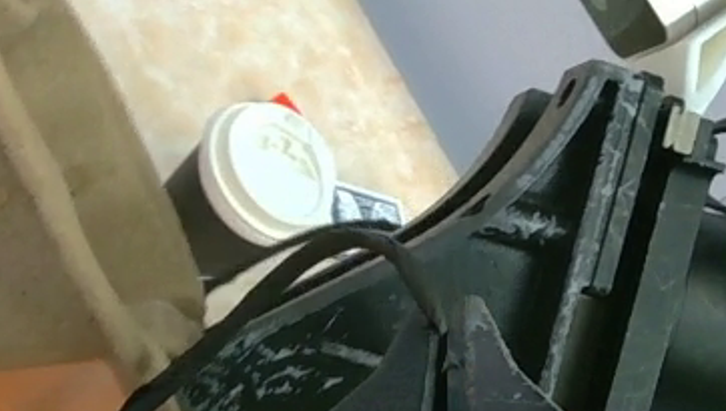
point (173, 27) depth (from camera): 0.685 meters
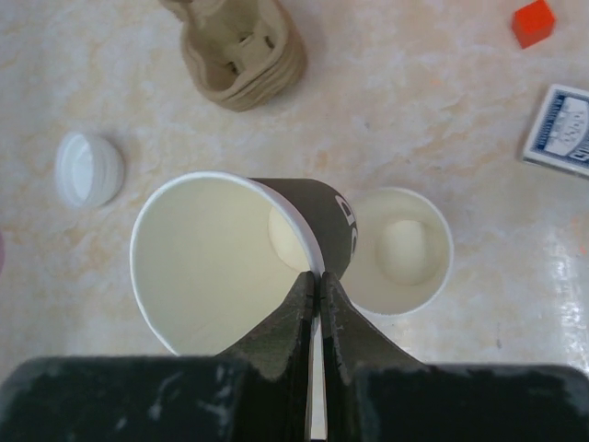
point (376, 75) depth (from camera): 0.395 meters
